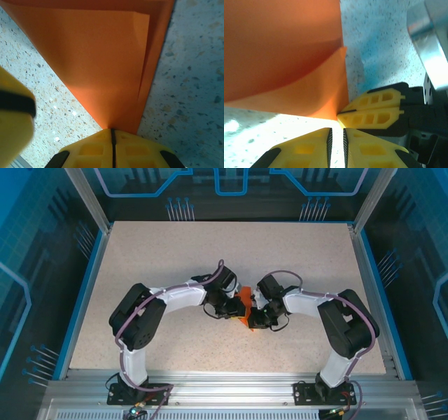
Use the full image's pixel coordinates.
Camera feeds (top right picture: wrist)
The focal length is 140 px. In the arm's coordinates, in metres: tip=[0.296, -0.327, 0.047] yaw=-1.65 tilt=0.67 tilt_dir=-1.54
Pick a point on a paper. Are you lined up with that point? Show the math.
Paper: at (294, 70)
Where the gripper would land, going straight down: (314, 111)
Gap right in the picture ≈ -0.012 m
Gap up in the picture ≈ 0.039 m
Picture right, in the arm's axes = (cos(yaw), sin(yaw)) = (cos(-1.65), sin(-1.65)) = (-0.079, -0.997)
Picture up, in the arm's axes = (-sin(yaw), cos(yaw)) = (0.997, -0.079)
Move = gap right × picture right + gap up × picture up = -0.012 × (-0.079, -0.997) + 0.039 × (0.997, -0.079) = (0.040, 0.009) m
Target = tip + move = (0.296, -0.327) + (0.040, 0.009) = (0.336, -0.318) m
Length of the move = √(0.040² + 0.009²) = 0.041 m
Lined up (within 0.02 m)? 0.041 ≥ 0.02, so no
